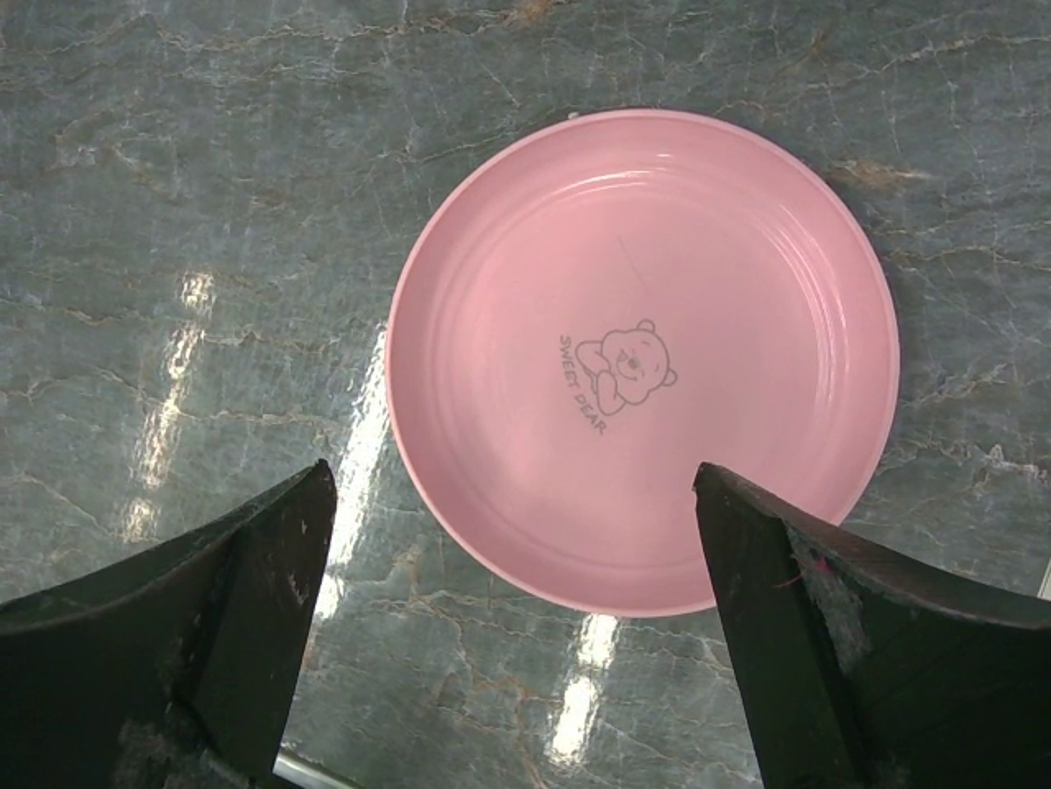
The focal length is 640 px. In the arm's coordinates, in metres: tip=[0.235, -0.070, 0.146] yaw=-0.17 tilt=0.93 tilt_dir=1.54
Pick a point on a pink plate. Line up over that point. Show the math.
Pink plate: at (644, 296)
Spot straight below the gripper: (573, 458)
Error right in the image ≈ 0.032 m
Error up in the image ≈ 0.068 m
Image right, in the arm's axes = (cos(yaw), sin(yaw)) = (cos(-0.17), sin(-0.17)) = (0.986, -0.169)
Image up, in the arm's axes = (-sin(yaw), cos(yaw)) = (0.169, 0.986)
Move = error right × image right + error up × image up = 0.032 × (0.986, -0.169) + 0.068 × (0.169, 0.986) = (0.043, 0.062) m
Goal = tip + move = (0.235, -0.070) + (0.043, 0.062) = (0.278, -0.008) m
Length of the move = √(0.043² + 0.062²) = 0.075 m
Already lined up (within 0.02 m)? 0.075 ≥ 0.02, so no
